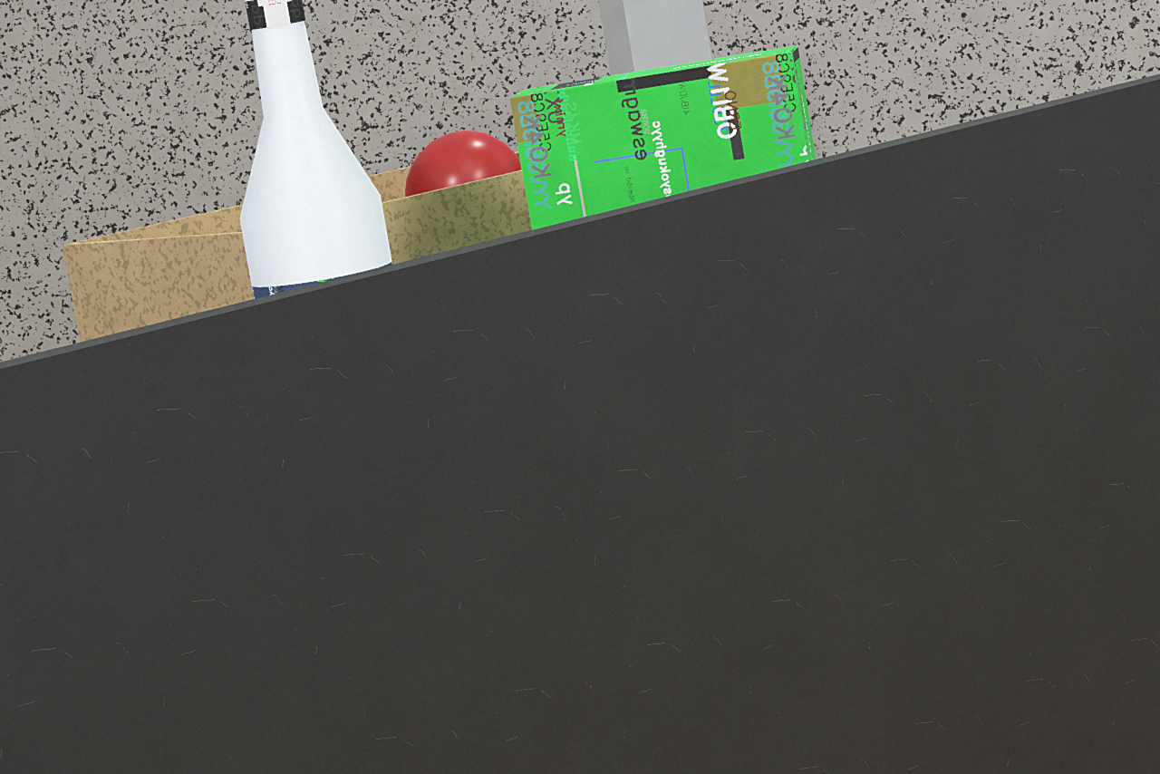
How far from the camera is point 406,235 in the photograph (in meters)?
2.329

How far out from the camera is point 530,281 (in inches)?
61.50

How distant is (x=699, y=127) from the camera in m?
2.221

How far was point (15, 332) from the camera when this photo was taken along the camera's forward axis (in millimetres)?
4996

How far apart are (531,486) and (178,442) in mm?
167

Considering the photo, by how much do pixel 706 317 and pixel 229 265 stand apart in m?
0.712

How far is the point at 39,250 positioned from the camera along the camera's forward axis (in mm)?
4975

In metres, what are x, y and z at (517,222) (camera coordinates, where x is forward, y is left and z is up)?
(2.383, 0.036, 0.097)

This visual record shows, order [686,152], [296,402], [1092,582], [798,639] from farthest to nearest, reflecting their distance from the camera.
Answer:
[686,152], [1092,582], [798,639], [296,402]

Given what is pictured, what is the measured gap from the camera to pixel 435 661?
1528 mm

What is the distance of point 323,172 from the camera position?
2.135 m

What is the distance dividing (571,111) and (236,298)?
0.224 metres

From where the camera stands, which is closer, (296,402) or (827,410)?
(296,402)

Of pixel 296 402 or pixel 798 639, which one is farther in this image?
pixel 798 639

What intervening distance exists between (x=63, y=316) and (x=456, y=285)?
349.5 cm

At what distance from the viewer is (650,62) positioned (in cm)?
420.8

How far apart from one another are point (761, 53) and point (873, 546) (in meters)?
0.620

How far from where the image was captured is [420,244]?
91.96 inches

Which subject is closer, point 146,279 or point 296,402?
point 296,402

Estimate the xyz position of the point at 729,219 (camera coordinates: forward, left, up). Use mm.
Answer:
(1633, -60, 67)

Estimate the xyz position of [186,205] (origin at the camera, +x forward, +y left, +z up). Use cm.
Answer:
(493.6, 47.9, 22.1)

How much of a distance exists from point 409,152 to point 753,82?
8.814 feet

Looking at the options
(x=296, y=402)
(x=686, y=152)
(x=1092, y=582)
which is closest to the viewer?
(x=296, y=402)
